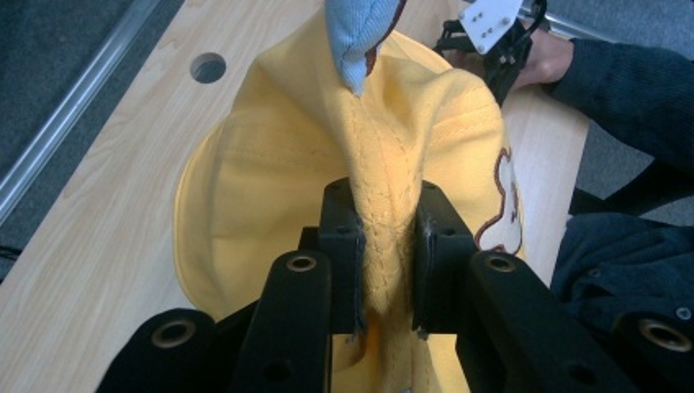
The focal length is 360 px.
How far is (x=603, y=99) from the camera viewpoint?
17.12 inches

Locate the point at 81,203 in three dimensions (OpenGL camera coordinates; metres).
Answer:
(-0.328, -0.009, -0.435)

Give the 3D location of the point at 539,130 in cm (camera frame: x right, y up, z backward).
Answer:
(25.6, 8.9, -47.2)

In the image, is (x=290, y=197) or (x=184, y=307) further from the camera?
(x=184, y=307)

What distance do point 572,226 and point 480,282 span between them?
1.656ft

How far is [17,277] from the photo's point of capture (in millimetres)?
411

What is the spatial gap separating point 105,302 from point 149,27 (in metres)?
1.154

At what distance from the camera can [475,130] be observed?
0.140m

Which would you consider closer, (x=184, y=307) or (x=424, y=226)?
(x=424, y=226)

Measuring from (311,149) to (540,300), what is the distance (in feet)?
0.337

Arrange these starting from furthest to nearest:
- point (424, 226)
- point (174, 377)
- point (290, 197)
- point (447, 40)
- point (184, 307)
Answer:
point (447, 40), point (184, 307), point (290, 197), point (424, 226), point (174, 377)

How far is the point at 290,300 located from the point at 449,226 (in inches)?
1.59

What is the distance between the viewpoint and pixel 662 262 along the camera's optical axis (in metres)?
0.411

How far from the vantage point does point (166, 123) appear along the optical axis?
18.30 inches

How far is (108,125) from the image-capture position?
18.18 inches

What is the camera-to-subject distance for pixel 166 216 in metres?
0.433

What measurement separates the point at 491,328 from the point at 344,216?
4.1 centimetres

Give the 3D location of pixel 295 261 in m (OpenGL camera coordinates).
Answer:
(-0.011, -0.014, -0.075)

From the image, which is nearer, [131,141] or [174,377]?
[174,377]

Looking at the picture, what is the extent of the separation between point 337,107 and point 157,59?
49.9cm

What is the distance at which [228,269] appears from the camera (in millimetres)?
166

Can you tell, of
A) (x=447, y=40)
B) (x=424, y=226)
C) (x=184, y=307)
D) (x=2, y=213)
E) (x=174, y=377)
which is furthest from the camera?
(x=2, y=213)

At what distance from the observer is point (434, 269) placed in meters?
0.080
